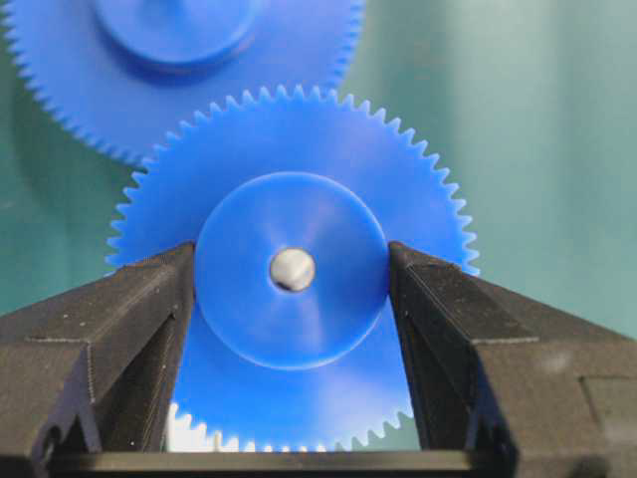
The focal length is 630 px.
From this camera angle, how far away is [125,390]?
0.128 metres

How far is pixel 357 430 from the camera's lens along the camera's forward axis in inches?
6.47

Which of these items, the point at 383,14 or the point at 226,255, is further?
the point at 383,14

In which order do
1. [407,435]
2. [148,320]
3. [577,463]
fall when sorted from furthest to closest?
[407,435] > [148,320] > [577,463]

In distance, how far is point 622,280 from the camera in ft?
0.799

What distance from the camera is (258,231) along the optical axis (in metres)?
0.157

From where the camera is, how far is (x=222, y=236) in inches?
6.16

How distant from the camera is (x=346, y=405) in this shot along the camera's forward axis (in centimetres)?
16.4

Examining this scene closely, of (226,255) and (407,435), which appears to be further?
(407,435)

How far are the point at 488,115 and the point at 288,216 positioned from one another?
0.425ft

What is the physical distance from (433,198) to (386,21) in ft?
0.361

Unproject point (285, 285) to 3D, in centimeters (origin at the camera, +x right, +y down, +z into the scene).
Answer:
(-0.5, 1.2, 15.6)

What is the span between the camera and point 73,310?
11.0 cm

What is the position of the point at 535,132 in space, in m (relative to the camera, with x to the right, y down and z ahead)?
(0.090, -0.040, 0.250)

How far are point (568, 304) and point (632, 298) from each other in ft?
0.079

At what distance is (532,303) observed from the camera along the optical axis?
117 millimetres

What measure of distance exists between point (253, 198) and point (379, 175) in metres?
0.036
